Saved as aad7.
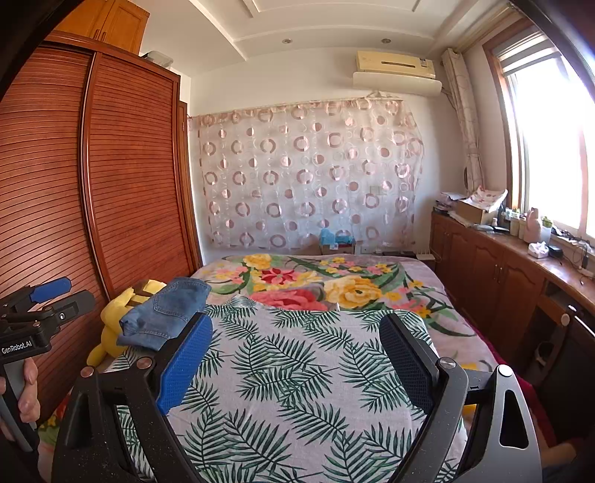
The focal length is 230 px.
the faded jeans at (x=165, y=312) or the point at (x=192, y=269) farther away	point at (x=192, y=269)
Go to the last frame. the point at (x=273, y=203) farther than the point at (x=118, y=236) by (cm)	142
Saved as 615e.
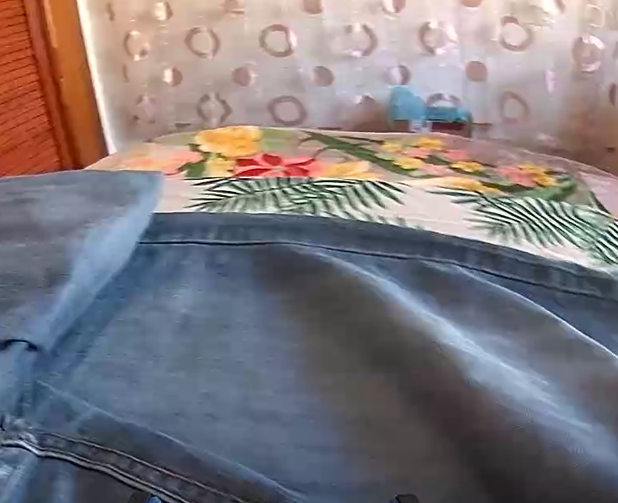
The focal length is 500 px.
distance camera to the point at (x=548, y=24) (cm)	174
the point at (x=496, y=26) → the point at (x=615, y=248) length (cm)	186
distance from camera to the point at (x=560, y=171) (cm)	127
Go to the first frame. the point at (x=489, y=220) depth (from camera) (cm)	131
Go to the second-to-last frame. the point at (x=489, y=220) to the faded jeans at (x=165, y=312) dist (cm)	202
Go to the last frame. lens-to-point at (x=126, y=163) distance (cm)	126
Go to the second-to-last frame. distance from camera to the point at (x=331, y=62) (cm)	171
